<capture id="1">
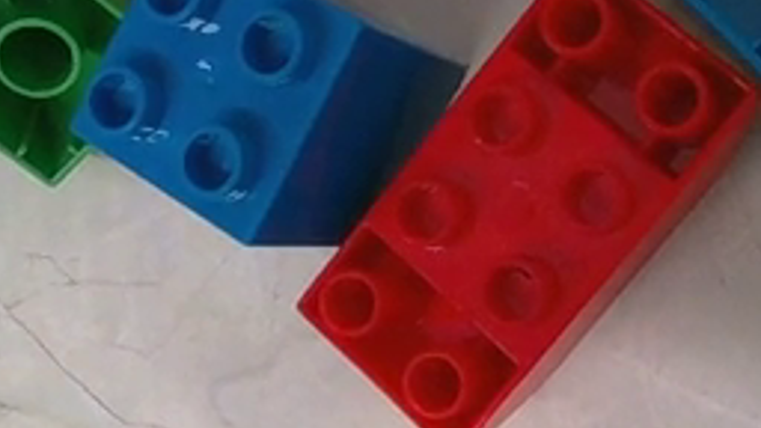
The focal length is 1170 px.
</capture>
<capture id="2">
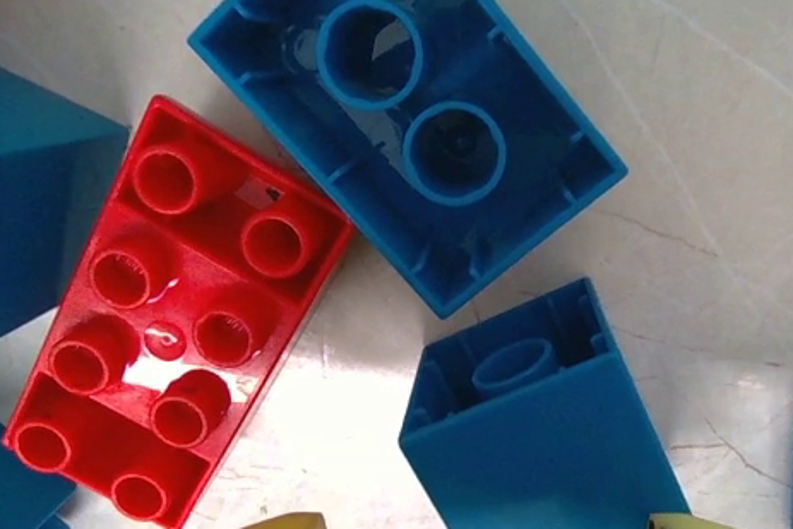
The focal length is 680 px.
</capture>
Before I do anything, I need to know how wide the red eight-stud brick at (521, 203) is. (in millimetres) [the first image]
roughly 33 mm
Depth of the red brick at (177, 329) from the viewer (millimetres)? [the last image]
The red brick at (177, 329) sits about 98 mm away.
